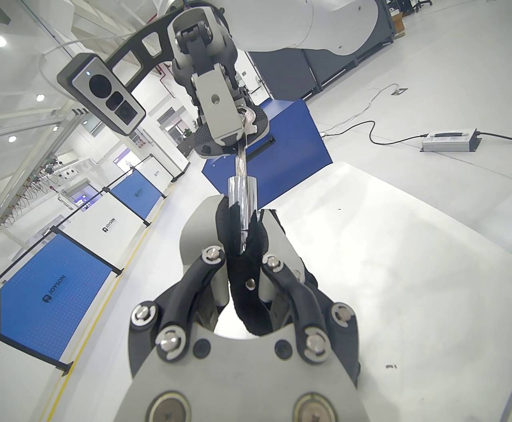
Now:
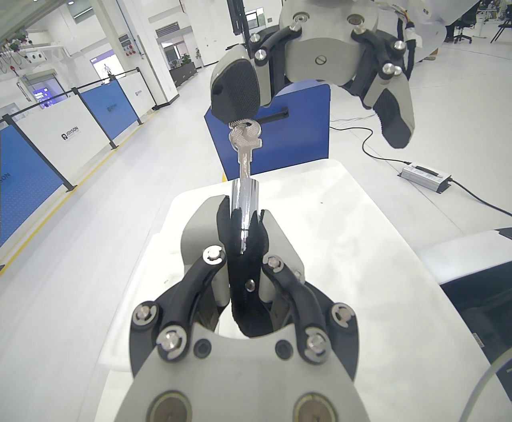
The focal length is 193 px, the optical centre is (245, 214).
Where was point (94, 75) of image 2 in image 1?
[119, 172]
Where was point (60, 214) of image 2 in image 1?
[114, 299]
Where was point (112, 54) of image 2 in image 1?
[129, 151]
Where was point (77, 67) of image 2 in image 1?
[104, 170]
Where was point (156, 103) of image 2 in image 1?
[173, 176]
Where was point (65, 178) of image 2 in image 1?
[113, 264]
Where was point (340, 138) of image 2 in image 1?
[344, 141]
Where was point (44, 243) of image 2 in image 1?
[104, 330]
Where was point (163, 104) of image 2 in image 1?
[179, 174]
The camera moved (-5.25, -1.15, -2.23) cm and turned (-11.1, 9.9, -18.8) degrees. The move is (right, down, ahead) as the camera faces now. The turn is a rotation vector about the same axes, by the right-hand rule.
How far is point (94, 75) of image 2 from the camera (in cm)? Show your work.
In image 1: (119, 172)
Lens distortion: too large to triangulate
Estimated depth ≈ 465.4 cm
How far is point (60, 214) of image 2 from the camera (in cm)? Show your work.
In image 1: (114, 299)
Lens distortion: too large to triangulate
Estimated depth ≈ 228.7 cm
